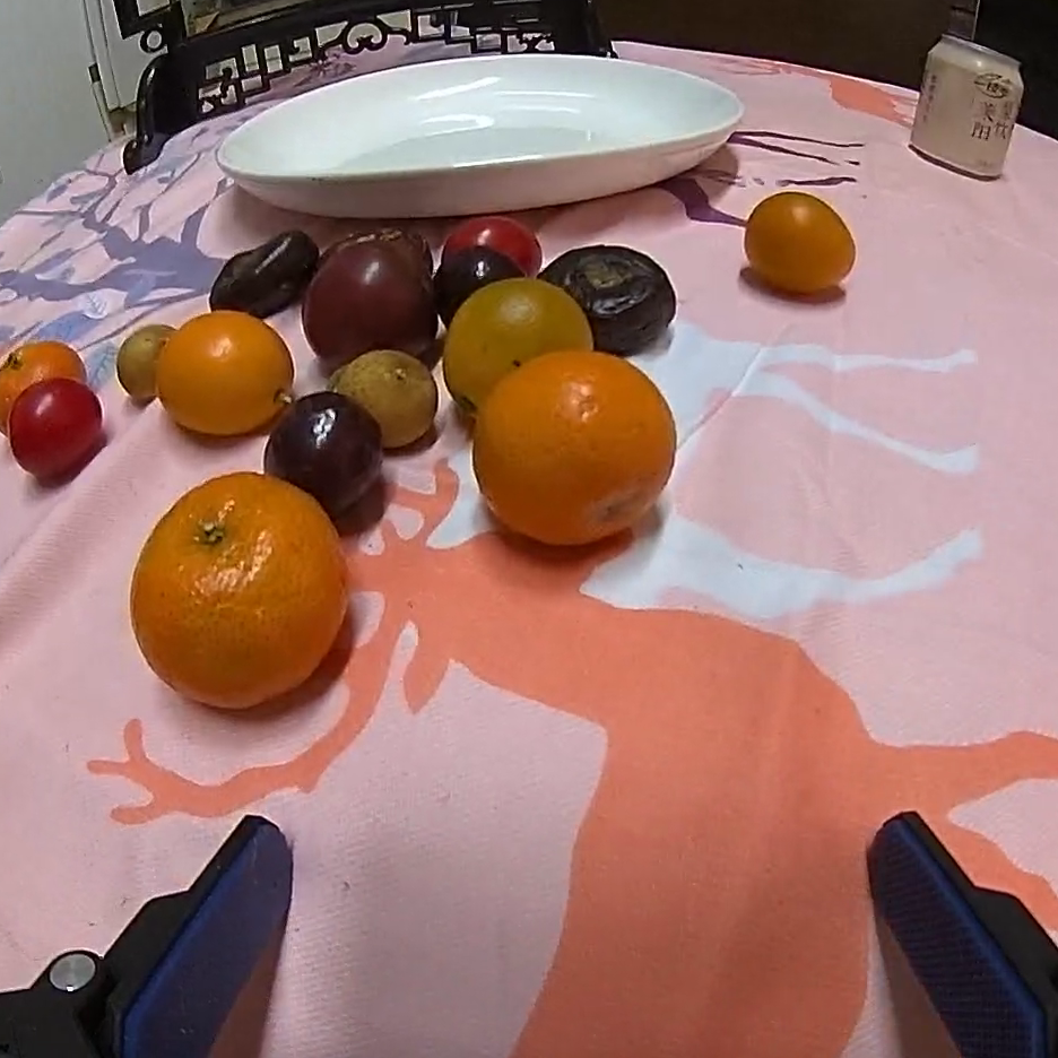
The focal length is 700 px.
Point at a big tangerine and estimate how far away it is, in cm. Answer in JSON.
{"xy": [573, 454], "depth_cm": 12.5}
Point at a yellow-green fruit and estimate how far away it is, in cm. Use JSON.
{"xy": [384, 383], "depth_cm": 15.3}
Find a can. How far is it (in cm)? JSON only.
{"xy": [969, 102], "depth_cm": 28.3}
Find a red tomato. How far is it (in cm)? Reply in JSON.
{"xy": [504, 235], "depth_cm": 19.2}
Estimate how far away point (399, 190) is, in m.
0.20
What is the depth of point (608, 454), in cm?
12.6
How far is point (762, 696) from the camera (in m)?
0.13
